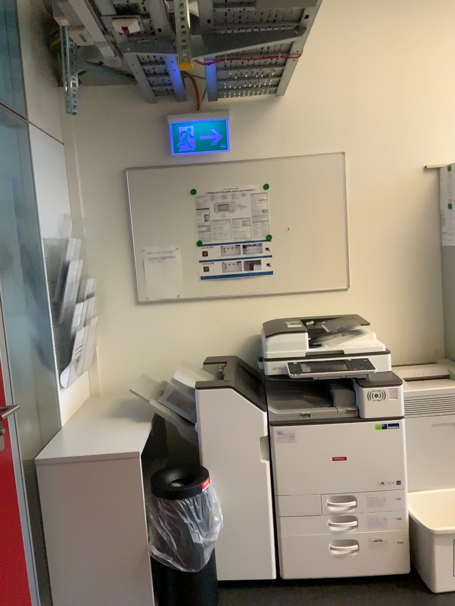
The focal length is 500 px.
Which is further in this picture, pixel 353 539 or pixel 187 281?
pixel 187 281

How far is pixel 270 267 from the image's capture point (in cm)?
282

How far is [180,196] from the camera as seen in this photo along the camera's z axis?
9.13 ft

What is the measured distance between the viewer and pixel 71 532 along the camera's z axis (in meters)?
2.06

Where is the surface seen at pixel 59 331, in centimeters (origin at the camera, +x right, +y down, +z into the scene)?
(-79, 17, 239)

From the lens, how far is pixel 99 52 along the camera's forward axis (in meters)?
1.91

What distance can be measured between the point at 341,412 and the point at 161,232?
1356mm

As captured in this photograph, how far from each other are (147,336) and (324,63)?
179cm

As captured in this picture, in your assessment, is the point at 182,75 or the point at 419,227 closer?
the point at 182,75

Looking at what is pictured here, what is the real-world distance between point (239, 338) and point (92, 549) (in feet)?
4.26

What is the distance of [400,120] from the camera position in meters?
2.75

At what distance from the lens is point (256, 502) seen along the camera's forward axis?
2260mm

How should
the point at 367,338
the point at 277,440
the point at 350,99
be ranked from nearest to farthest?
the point at 277,440 < the point at 367,338 < the point at 350,99

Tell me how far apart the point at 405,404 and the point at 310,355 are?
531 millimetres

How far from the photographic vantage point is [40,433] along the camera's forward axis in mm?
2223

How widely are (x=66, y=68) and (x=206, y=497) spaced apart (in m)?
2.06

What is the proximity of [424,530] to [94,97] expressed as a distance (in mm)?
2683

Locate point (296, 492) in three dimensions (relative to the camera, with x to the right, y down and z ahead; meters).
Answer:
(0.31, 0.87, 2.25)

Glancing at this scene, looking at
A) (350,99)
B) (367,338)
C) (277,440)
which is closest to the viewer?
(277,440)

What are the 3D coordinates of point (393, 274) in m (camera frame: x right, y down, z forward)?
(0.94, -0.12, 2.84)

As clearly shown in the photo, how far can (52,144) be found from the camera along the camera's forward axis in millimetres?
2504

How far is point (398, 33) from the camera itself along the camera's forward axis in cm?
271

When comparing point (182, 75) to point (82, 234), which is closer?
point (182, 75)
